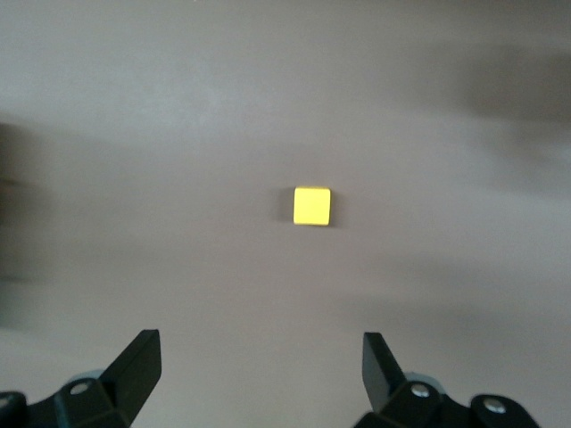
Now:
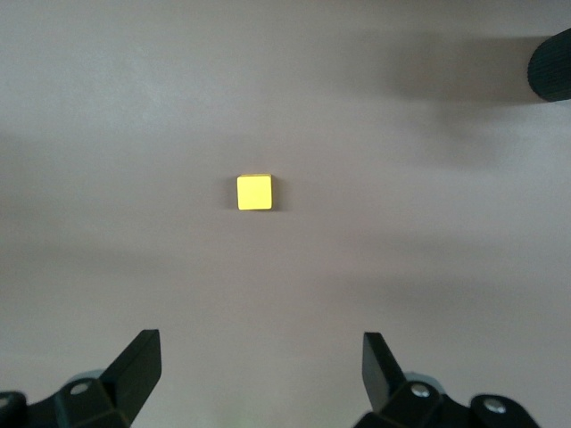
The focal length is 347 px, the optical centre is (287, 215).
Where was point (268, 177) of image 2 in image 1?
[327, 191]
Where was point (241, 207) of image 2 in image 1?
[296, 220]
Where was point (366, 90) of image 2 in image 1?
[436, 105]
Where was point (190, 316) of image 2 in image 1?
[230, 330]
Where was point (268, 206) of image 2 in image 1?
[325, 222]
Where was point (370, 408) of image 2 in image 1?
on the gripper
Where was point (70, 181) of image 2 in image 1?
[120, 181]
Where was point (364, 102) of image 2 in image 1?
[433, 118]
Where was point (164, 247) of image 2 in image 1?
[209, 256]
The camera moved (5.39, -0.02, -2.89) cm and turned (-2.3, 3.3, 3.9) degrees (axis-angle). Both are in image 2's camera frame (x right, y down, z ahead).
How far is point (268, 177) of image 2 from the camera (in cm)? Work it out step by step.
In image 1: (327, 191)
Lens distortion: small
With the camera's turn undone = (327, 191) rotated by (2.3, -3.3, -3.9) degrees = (305, 175)
Parallax in x = 305 - 268 = 37 px
Pixels from centre = 305 - 287 = 18 px
Depth = (focal length * move right - pixels from centre * move ahead) / parallax = (347 * 5.39 - 18 * (-2.89)) / 37 = (1870.33 - (-52.02)) / 37 = 1922.35 / 37 = 52.0 cm
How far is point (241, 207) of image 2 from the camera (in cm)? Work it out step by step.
In image 1: (296, 220)
Lens distortion: small
With the camera's turn undone = (296, 220) rotated by (2.3, -3.3, -3.9) degrees = (276, 206)
Parallax in x = 276 - 241 = 35 px
Pixels from centre = 276 - 287 = -11 px
Depth = (focal length * move right - pixels from centre * move ahead) / parallax = (347 * 5.39 - (-11) * (-2.89)) / 35 = (1870.33 - 31.79) / 35 = 1838.54 / 35 = 52.5 cm
